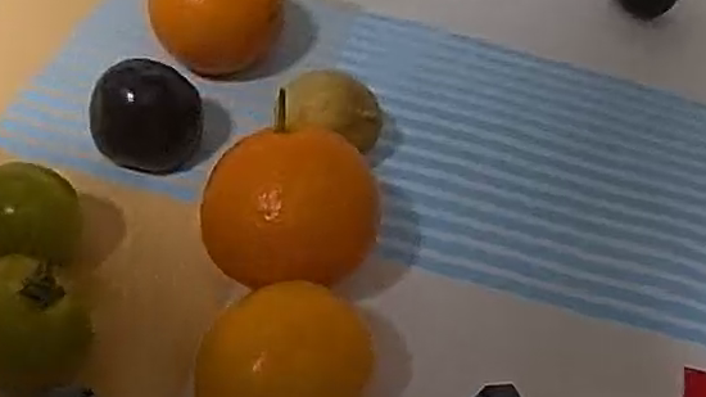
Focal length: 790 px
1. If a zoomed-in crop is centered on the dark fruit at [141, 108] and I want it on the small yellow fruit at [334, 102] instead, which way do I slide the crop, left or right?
right
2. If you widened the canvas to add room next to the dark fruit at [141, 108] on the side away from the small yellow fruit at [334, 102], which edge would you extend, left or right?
left
